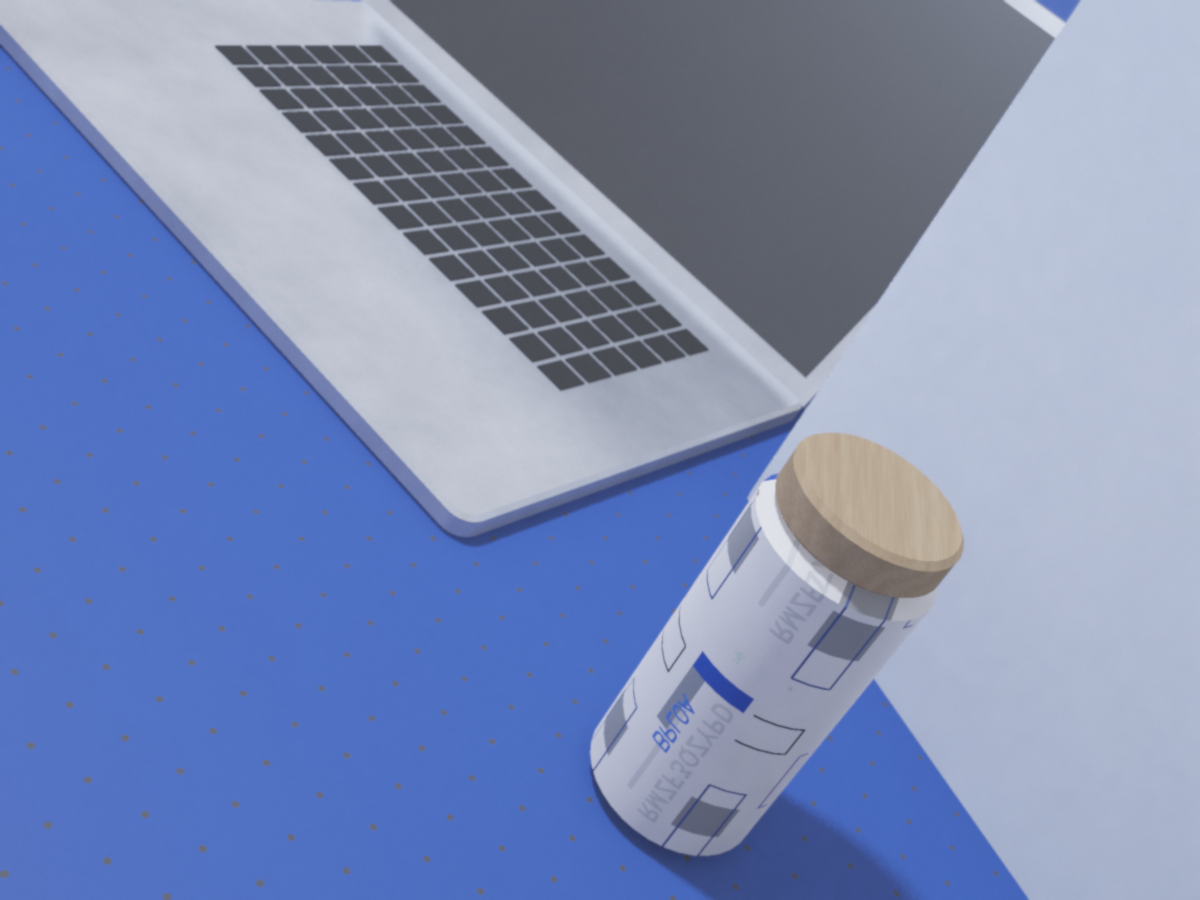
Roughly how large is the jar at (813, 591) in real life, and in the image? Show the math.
True span ≈ 14.6 cm
Edges: (647, 838), (904, 459)
Span in pixels = √((904 - 647)² + (838 - 459)²) = 458 px
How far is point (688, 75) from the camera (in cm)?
78.1
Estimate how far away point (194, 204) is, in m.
0.626
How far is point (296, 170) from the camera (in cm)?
68.3
